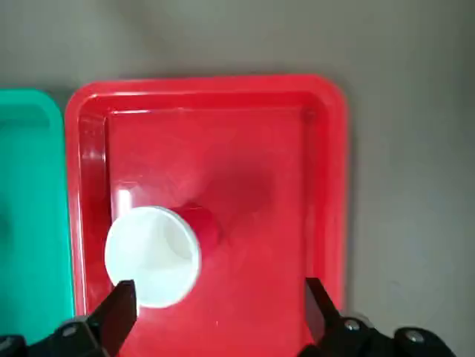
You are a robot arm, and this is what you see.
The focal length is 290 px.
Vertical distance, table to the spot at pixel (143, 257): 11 cm
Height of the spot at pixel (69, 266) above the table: 3 cm
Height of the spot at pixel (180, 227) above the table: 11 cm
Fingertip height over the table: 14 cm
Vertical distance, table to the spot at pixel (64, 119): 3 cm
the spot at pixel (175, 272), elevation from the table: 11 cm
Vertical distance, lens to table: 29 cm
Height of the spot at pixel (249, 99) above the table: 2 cm
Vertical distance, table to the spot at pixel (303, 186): 0 cm
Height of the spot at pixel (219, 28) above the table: 0 cm
